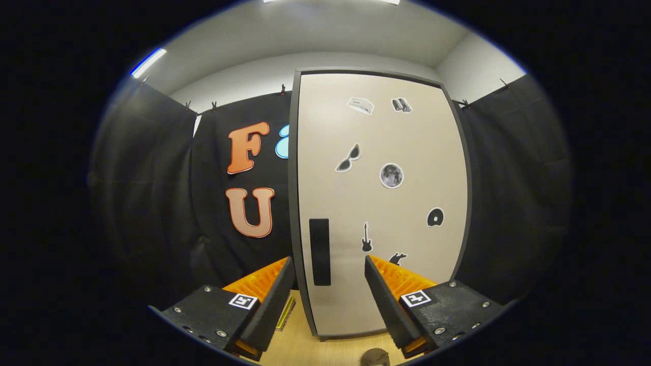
depth reading for the cabinet at <381, 203>:
0.291m
the dark vertical handle at <320, 251> distance from lens:
0.293m
nearer to lens (the point at <271, 158> / the point at <335, 275>):
the point at <335, 275>
the point at <352, 244> camera range:
0.294m
farther one between the point at <324, 294> and the point at <223, 205>:
the point at <223, 205>
line length the cabinet at <381, 203> to the dark vertical handle at <320, 251>:
0.154m
the point at <448, 181> depth value:
0.281m
range to the point at <278, 200>:
0.847m
